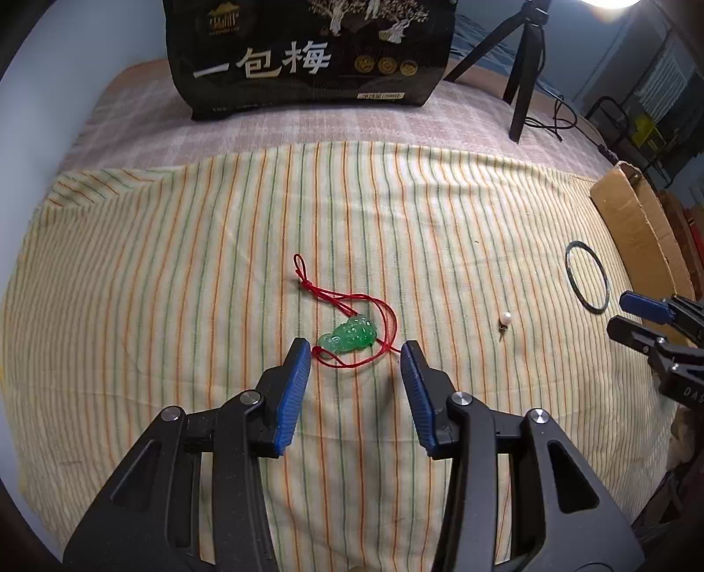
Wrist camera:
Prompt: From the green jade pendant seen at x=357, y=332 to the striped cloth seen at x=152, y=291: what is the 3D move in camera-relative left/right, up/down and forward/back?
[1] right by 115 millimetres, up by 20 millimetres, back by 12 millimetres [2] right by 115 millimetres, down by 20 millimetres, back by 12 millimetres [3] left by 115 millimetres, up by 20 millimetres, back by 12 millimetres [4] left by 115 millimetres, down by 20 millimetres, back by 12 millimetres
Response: 3

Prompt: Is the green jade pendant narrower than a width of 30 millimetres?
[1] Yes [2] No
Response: 1

